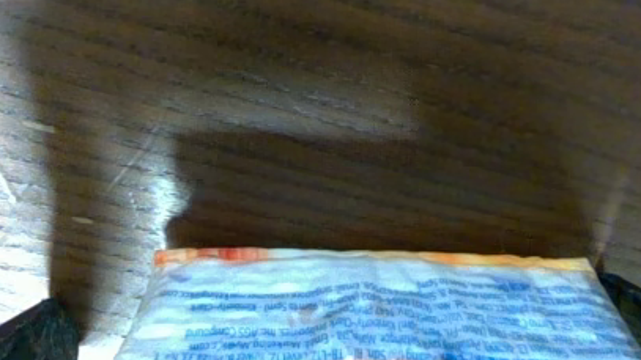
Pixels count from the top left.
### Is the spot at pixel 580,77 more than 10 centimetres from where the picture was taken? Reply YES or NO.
NO

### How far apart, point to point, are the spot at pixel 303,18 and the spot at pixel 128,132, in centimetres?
around 3.3 centimetres

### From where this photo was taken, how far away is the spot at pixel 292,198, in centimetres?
around 8.6 centimetres

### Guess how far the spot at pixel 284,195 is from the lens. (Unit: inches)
around 3.4 inches

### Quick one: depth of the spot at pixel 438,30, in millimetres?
around 73 millimetres

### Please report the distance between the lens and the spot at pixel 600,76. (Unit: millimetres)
around 78 millimetres

